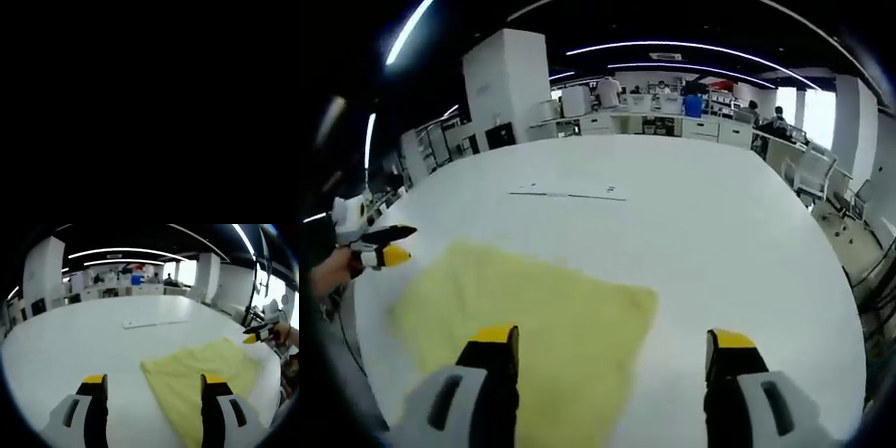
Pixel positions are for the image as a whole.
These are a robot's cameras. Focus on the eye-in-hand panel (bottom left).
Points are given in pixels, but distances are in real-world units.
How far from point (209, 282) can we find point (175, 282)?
2029 mm

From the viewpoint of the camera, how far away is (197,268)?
4.00m

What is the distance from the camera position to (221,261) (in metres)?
3.00

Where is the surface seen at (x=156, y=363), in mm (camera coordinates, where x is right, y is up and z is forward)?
(7, -68, 220)

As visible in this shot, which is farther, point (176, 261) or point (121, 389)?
point (176, 261)

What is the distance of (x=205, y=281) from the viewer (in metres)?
3.45

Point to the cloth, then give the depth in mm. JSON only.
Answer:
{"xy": [196, 369], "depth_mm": 204}

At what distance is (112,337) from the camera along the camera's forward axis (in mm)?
297

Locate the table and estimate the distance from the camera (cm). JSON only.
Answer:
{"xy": [70, 341], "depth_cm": 25.3}

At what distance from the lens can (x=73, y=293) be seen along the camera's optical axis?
1.43 metres

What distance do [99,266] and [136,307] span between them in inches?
263.25

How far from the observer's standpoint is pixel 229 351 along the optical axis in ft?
0.85

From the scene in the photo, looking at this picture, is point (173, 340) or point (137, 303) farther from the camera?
point (137, 303)

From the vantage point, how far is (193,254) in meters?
3.72

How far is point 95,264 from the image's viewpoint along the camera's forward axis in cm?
440.4

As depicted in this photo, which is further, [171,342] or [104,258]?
[104,258]

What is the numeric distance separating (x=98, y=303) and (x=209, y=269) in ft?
14.55

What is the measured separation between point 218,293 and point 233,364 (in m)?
5.00

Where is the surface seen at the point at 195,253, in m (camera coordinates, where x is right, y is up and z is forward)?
(2.158, 4.163, 3.533)
